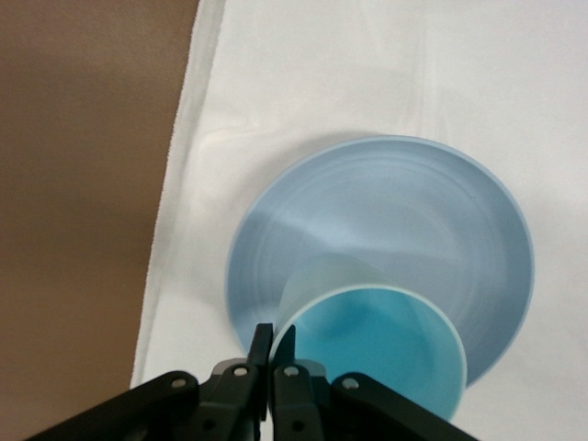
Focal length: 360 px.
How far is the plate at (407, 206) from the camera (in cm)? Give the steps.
Real span ≈ 20.3 cm
Edge pixels: (239, 227), (532, 275)
Span in pixels = √((532 − 239)² + (275 − 227)²) = 297 px
Distance = focal length × real span ÷ span in pixels = 360 × 20.3 ÷ 297 = 24.6 cm
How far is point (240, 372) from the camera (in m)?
0.118
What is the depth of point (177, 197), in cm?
23.6
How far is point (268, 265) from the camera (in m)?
0.240
